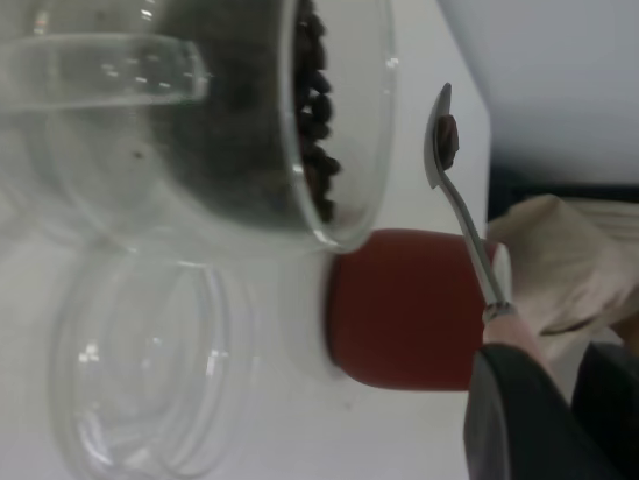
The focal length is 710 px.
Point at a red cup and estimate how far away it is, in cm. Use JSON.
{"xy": [406, 310], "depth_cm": 36.7}
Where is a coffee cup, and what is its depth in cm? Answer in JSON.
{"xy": [207, 97], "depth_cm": 17.5}
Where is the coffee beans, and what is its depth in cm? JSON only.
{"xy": [316, 108], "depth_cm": 20.8}
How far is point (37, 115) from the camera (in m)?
0.197
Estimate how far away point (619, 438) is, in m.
0.111
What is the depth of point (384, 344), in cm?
37.1
